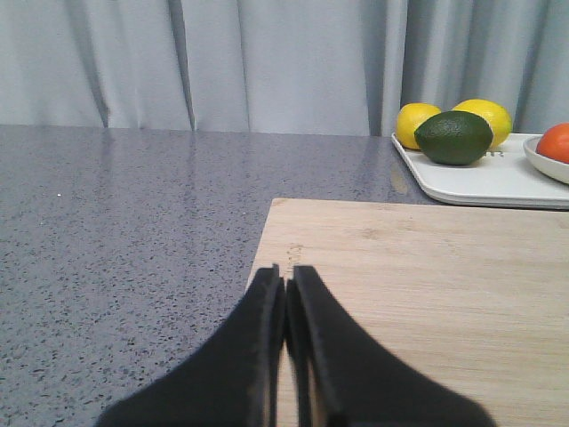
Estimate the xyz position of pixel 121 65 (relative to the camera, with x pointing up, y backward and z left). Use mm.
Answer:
(192, -659, 246)

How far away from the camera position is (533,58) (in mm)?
674

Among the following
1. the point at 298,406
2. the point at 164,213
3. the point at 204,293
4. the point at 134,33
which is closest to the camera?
the point at 298,406

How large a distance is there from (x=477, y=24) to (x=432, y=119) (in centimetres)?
25.1

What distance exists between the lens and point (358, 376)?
0.223 feet

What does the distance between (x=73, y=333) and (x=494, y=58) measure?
0.67 meters

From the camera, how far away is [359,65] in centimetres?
65.1

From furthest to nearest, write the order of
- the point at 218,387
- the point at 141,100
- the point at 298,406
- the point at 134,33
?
1. the point at 141,100
2. the point at 134,33
3. the point at 298,406
4. the point at 218,387

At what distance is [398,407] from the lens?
60 millimetres

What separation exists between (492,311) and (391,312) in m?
0.06

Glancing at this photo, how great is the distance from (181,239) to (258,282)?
0.824ft

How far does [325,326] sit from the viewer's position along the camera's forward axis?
86mm

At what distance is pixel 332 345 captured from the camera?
0.08 m

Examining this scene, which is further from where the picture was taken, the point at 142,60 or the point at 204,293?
the point at 142,60

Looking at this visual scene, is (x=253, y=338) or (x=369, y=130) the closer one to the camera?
(x=253, y=338)

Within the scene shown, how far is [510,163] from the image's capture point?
0.55 metres

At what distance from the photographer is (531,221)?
0.35 meters

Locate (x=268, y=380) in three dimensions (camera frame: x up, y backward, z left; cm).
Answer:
(-3.2, -7.4, 0.3)

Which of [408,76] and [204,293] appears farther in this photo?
[408,76]

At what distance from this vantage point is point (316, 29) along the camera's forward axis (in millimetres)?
634

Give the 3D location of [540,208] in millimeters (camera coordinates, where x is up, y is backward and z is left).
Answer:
(-14, -419, -243)

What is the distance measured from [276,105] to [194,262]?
41.3cm

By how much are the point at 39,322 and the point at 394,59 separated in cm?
57.4
